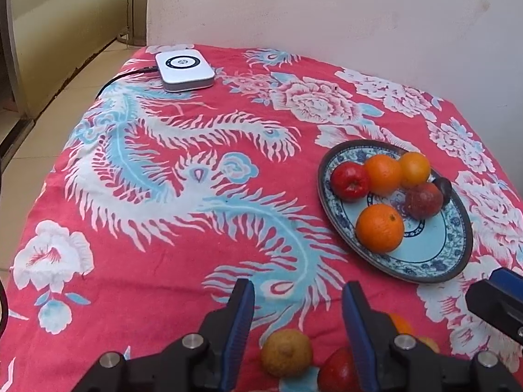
true width of the red apple seen at 349,179:
1.1 inches
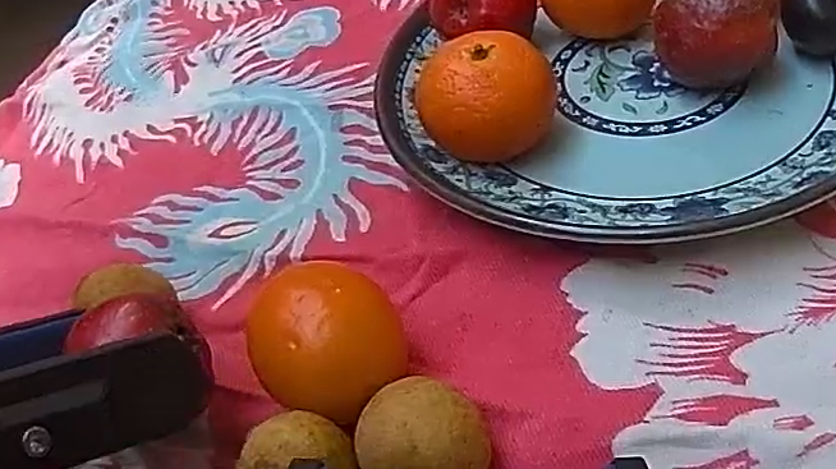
true width of the small orange fruit seen at 487,84:
1.3 inches
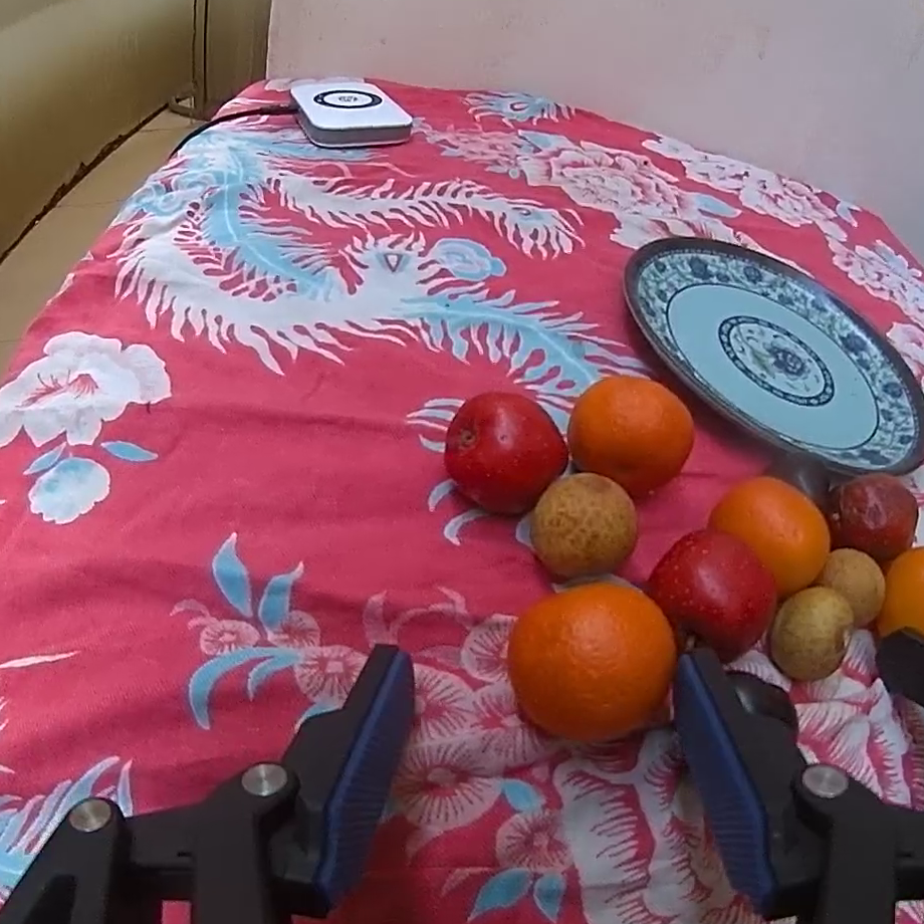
true width of the orange seen at 591,652:
1.3 inches
